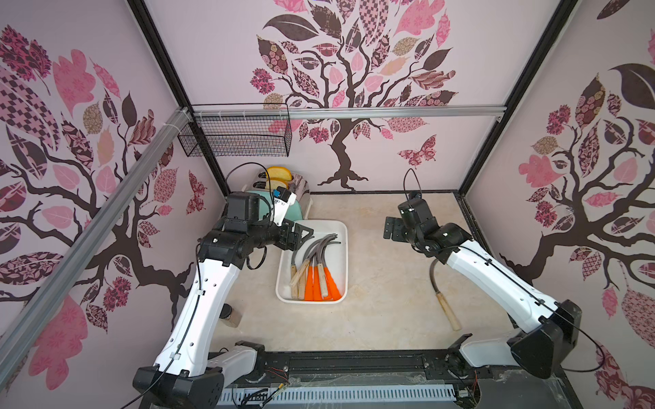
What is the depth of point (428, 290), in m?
0.92
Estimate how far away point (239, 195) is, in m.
0.51
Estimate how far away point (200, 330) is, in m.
0.40
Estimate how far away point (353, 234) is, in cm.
109.2
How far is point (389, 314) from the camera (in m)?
0.86
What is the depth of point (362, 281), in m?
0.95
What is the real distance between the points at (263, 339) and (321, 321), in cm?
19.7
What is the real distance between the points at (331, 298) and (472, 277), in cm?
51.3
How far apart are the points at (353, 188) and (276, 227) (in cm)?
73.2
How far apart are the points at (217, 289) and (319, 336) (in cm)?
50.7
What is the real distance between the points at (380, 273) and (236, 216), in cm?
64.2
